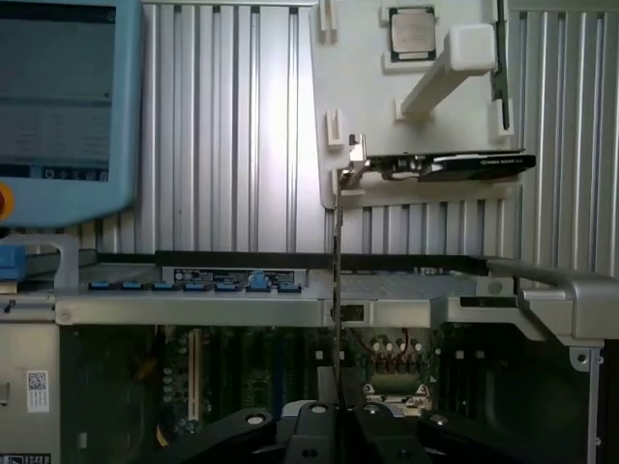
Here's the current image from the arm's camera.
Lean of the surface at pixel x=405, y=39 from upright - 88°
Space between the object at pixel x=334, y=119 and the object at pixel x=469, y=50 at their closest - 5.4 cm
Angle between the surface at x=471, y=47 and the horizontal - 1°
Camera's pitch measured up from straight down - 1°
